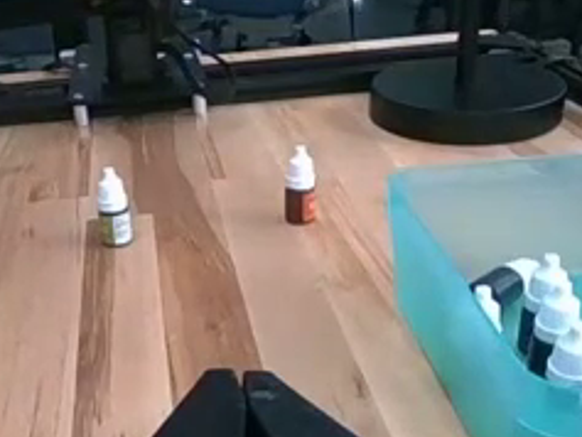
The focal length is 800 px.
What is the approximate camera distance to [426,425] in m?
0.34

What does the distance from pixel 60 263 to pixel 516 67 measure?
44.4 cm

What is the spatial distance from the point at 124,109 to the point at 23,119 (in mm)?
97

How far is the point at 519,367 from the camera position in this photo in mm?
272

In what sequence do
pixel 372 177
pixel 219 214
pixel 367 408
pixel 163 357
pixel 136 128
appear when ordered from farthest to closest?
1. pixel 136 128
2. pixel 372 177
3. pixel 219 214
4. pixel 163 357
5. pixel 367 408

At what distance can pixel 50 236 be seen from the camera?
0.51 meters

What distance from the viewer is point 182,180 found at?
58.4 centimetres

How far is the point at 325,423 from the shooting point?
86mm

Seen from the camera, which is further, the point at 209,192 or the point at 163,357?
the point at 209,192

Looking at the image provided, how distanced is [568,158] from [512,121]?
0.21 meters

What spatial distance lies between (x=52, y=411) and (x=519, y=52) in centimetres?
58.4

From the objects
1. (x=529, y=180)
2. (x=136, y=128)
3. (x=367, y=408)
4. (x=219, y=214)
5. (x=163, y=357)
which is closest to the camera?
(x=367, y=408)

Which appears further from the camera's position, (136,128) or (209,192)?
(136,128)

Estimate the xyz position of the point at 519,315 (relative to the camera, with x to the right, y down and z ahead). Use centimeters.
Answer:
(9.6, 4.2, 36.0)

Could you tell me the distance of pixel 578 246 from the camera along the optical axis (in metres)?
0.45

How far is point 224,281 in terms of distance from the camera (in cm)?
44.9

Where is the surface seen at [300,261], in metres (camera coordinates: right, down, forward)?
(0.004, 0.025, 0.469)

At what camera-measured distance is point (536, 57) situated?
2.480 ft

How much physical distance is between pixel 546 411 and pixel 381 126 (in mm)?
432

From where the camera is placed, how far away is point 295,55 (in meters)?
0.81

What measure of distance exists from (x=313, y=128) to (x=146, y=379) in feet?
1.16

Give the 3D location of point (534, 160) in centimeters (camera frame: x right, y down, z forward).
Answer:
(12.0, -2.8, 43.0)

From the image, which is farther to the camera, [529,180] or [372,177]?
[372,177]
